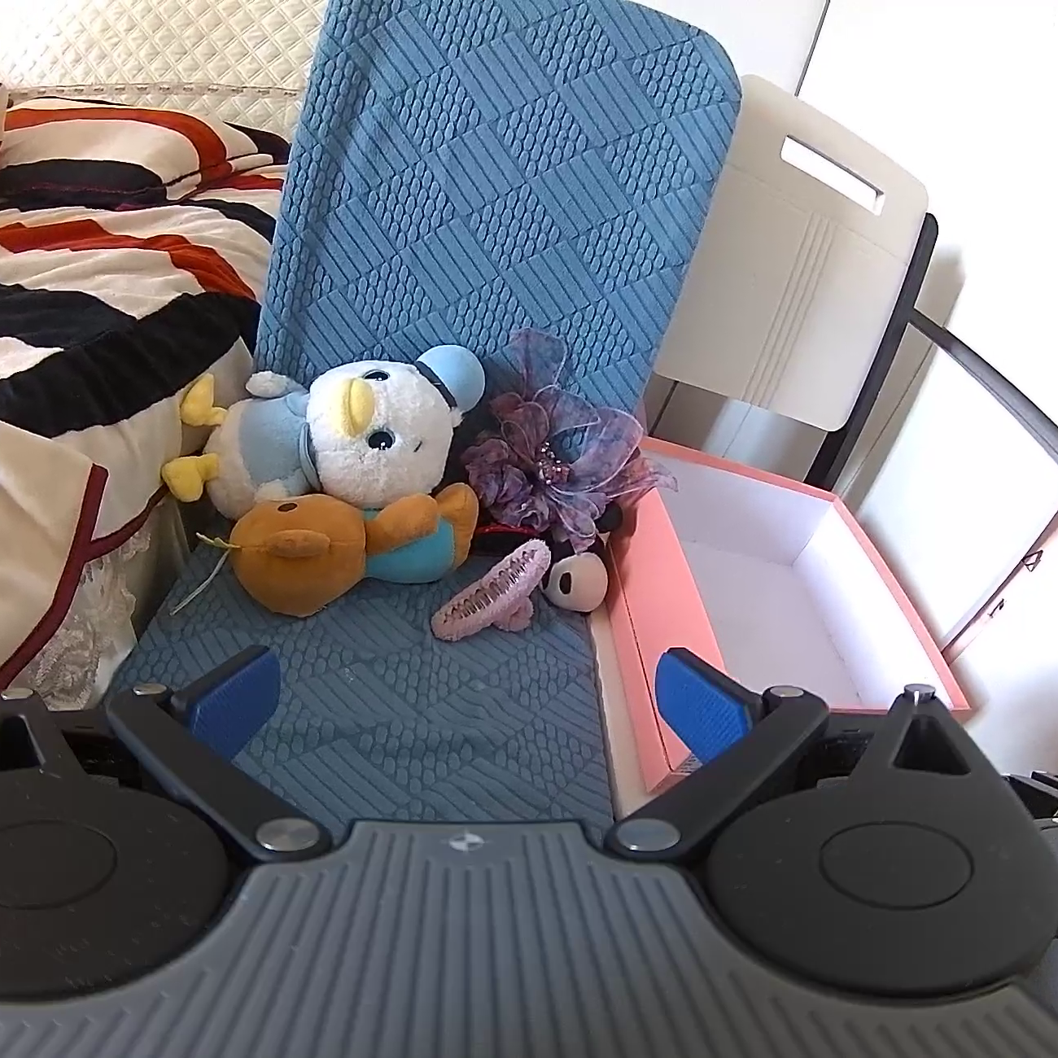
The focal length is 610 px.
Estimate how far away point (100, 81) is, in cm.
87.0
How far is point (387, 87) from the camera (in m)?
0.411
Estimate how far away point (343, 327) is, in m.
0.528
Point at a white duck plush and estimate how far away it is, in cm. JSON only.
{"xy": [348, 436], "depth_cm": 47.8}
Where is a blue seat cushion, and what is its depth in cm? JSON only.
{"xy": [389, 709], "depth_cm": 40.1}
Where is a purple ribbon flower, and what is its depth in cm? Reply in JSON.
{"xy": [560, 448], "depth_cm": 58.1}
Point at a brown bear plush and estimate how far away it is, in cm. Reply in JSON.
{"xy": [348, 550], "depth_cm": 46.4}
